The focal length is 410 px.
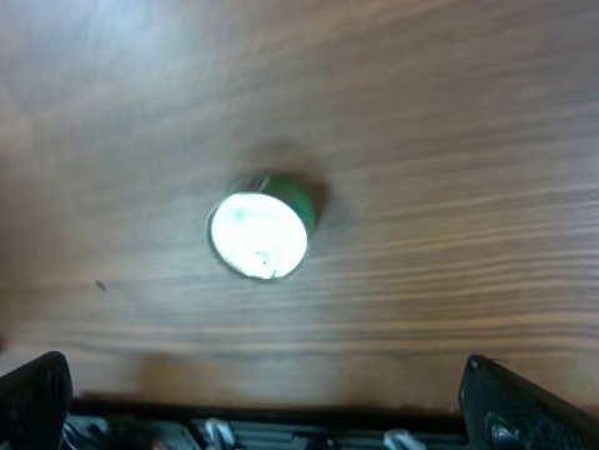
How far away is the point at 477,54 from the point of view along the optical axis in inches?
8.80

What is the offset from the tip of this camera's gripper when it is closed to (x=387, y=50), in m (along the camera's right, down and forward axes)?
(0.057, -0.132, 0.136)

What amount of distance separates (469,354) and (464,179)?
6.33 inches

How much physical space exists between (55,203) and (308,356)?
0.273 meters

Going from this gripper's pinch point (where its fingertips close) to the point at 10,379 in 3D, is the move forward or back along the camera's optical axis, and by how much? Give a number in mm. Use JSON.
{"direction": "back", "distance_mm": 23}

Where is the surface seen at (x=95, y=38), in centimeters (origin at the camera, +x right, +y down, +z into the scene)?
(-13.6, -12.4, 25.7)

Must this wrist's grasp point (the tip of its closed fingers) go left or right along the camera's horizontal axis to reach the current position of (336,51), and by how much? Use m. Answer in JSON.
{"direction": "right", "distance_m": 0.029}

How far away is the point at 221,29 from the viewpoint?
9.43 inches

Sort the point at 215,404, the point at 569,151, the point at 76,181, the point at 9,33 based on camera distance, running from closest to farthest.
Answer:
1. the point at 569,151
2. the point at 9,33
3. the point at 76,181
4. the point at 215,404

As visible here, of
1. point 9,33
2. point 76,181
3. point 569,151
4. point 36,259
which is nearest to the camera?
point 569,151

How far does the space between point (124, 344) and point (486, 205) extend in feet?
1.286

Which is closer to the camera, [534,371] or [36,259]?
[534,371]

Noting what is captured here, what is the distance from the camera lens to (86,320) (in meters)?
0.435

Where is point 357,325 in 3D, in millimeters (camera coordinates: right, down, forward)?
(49, 86, 352)

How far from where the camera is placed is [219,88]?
26.0 cm

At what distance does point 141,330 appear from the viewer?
421 mm

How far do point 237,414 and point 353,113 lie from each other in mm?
375

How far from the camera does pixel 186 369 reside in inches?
17.44

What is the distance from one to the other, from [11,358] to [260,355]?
37.7 centimetres

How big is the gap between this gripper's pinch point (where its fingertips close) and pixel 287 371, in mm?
332

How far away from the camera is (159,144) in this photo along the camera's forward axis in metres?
0.292

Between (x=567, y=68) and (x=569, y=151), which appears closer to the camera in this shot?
(x=567, y=68)

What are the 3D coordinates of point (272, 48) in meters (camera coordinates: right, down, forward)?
(-0.016, -0.106, 0.240)

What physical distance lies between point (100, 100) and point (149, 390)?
1.187ft

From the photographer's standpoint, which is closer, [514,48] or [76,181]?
[514,48]

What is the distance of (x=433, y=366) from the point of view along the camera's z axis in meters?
0.360

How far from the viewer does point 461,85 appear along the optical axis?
0.766ft
